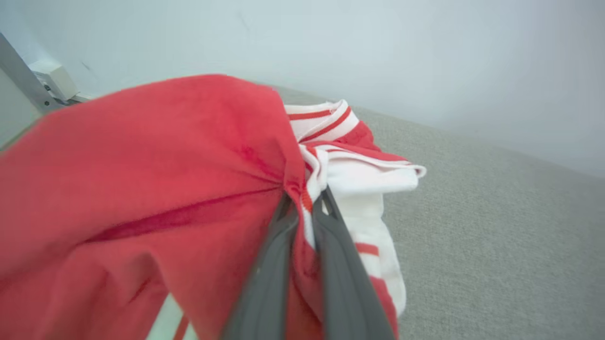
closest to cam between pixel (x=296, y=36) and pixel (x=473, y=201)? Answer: Pixel (x=473, y=201).
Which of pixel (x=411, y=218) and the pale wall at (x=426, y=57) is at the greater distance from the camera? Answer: The pale wall at (x=426, y=57).
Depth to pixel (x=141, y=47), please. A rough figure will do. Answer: ~458 mm.
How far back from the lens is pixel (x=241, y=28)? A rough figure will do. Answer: ~385 mm.
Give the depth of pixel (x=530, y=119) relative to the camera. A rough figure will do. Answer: ~367 mm.
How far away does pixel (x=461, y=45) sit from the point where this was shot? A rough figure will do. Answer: ~324 mm.
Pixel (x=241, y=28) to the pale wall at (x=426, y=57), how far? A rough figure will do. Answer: ~305 mm.
